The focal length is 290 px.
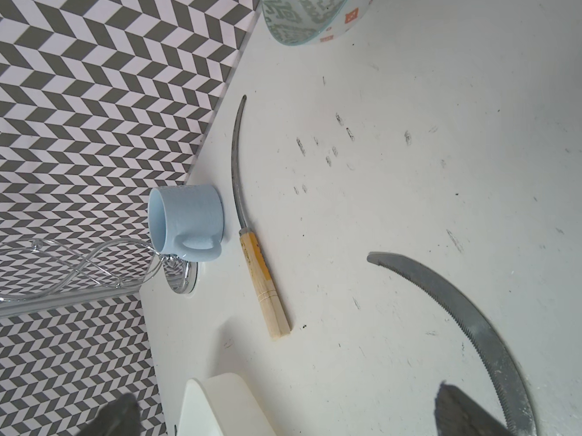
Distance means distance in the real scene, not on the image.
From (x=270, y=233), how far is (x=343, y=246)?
9.6 centimetres

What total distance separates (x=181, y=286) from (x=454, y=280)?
17.82 inches

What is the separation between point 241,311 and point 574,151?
0.332m

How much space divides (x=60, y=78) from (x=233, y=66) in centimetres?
21.3

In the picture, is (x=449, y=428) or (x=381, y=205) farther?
(x=381, y=205)

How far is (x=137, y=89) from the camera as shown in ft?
1.258

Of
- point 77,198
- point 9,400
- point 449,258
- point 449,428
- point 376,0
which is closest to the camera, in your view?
point 449,428

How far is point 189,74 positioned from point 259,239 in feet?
0.769

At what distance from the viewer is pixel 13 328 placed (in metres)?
0.678

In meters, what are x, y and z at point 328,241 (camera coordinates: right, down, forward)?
(0.033, 0.021, 0.274)

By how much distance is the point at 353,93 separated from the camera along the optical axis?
0.248m

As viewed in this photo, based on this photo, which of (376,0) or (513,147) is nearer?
(513,147)

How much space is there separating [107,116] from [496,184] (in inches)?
17.73

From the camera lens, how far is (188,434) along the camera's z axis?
461 millimetres

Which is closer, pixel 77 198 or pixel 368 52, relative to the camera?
pixel 368 52

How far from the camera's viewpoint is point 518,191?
0.586 feet

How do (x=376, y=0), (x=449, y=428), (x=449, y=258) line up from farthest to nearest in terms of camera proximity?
1. (x=376, y=0)
2. (x=449, y=258)
3. (x=449, y=428)

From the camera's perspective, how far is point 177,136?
0.477 m

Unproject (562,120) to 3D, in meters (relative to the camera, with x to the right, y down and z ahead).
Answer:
(0.133, -0.045, 0.165)

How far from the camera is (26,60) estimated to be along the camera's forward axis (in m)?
0.302

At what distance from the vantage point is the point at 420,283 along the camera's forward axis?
21.7 cm

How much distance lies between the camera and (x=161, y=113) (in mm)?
430

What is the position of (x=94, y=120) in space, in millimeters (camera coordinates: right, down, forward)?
(-280, -129, 395)
